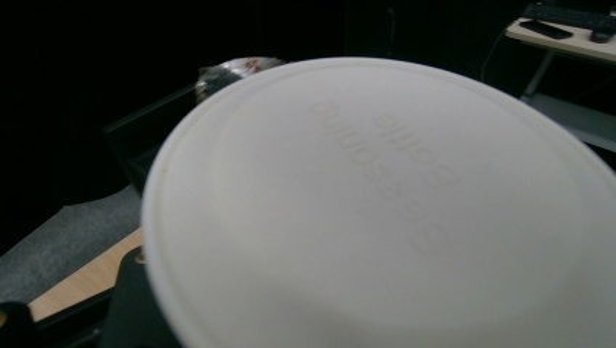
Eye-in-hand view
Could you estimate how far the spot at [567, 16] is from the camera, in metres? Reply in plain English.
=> The spot at [567, 16] is at a depth of 1.3 m.
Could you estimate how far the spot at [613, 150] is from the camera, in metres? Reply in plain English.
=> The spot at [613, 150] is at a depth of 1.3 m.
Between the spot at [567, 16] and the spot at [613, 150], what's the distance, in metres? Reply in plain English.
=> Going straight from the spot at [567, 16] to the spot at [613, 150] covers 0.6 m.
